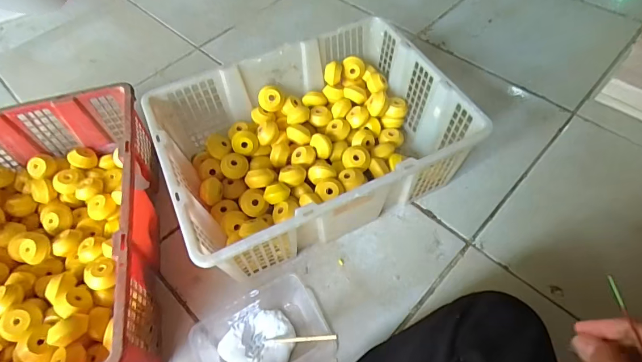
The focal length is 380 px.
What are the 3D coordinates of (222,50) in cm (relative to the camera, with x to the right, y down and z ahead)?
(-25.3, -33.5, 98.6)

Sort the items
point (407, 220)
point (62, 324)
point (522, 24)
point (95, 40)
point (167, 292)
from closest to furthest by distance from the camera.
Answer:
point (62, 324)
point (167, 292)
point (407, 220)
point (522, 24)
point (95, 40)

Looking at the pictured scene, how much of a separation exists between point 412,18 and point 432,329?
2.895 ft

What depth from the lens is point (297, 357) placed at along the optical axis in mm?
567

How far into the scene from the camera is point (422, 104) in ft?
2.341

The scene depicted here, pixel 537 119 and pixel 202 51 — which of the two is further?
pixel 202 51

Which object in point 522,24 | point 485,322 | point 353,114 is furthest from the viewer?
point 522,24

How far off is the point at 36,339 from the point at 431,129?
2.233 ft

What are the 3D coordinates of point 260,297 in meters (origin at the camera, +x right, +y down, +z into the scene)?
(-0.090, 0.174, 0.571)

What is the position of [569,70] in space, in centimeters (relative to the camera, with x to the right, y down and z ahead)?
(55.3, -24.5, 85.0)

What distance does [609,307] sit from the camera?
58.5 centimetres

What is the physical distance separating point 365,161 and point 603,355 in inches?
17.55

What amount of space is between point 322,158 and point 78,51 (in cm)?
76.7

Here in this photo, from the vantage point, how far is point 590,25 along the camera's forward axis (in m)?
0.905

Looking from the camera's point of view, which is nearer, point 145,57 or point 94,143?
point 94,143

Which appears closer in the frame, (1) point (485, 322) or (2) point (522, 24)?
(1) point (485, 322)

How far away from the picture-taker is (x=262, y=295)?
57.5cm

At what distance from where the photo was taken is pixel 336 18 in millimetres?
1056

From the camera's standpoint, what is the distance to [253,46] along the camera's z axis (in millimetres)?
985

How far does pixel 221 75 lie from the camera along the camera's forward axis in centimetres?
68.2

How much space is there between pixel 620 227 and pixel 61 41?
137.0cm

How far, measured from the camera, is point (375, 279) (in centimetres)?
62.5

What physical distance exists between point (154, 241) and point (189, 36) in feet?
2.063
